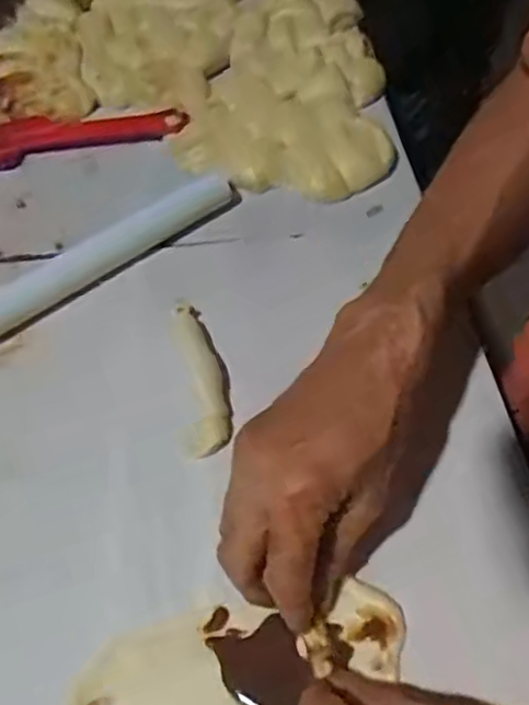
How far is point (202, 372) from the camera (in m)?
0.424
